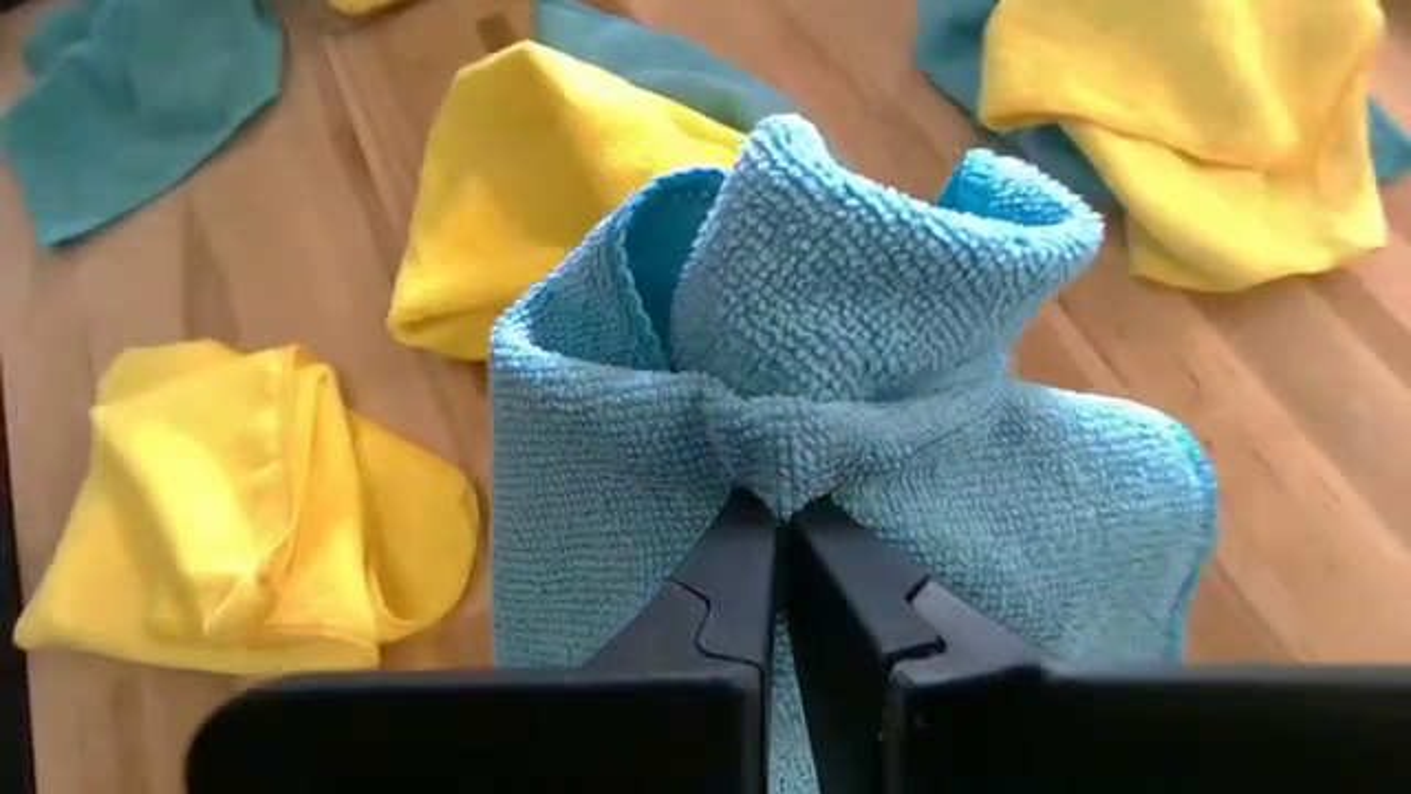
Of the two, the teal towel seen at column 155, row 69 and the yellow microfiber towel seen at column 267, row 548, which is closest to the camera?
the yellow microfiber towel

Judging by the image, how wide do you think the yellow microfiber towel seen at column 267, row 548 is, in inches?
7.1 inches

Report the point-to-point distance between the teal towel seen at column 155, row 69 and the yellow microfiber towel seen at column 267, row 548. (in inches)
12.7 inches

